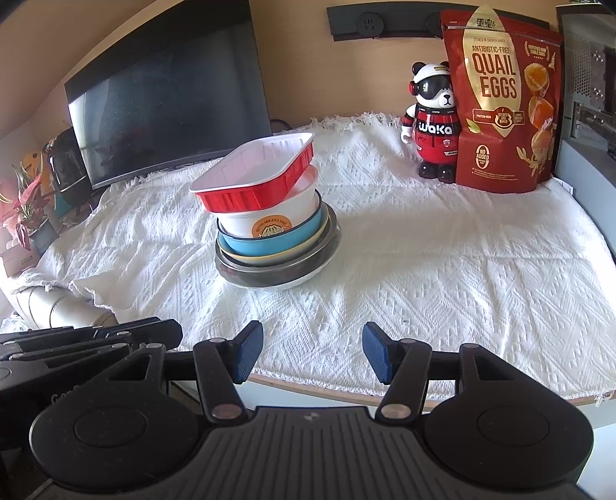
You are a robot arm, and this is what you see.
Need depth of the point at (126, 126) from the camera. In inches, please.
Estimated at 24.8 inches.
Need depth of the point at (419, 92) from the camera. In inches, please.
Estimated at 17.0 inches.
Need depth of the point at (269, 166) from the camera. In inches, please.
Estimated at 15.9 inches.
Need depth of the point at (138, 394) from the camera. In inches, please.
Estimated at 2.2 inches.
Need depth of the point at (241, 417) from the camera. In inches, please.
Estimated at 2.2 inches.
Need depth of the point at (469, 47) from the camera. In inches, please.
Estimated at 12.9 inches.
